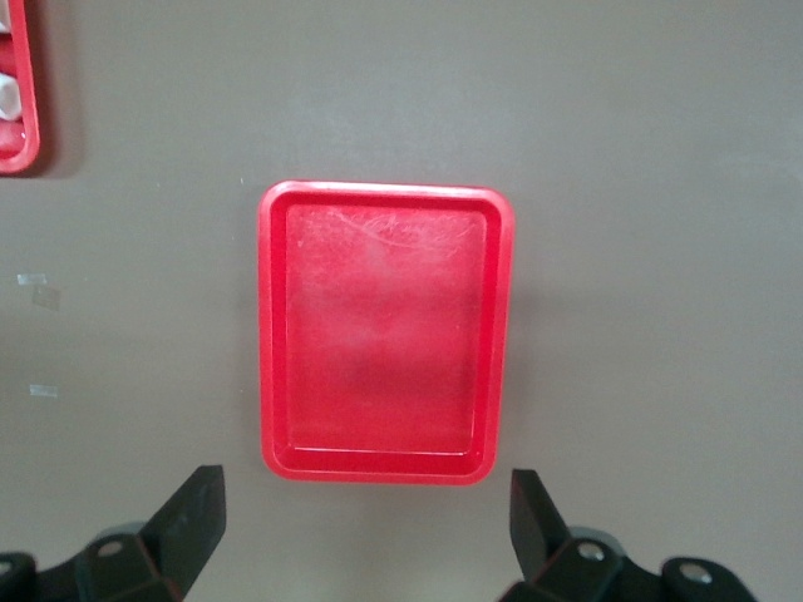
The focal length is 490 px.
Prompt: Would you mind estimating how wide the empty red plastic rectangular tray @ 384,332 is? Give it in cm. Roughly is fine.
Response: 27 cm

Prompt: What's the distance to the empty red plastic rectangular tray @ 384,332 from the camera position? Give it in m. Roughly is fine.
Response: 0.55 m

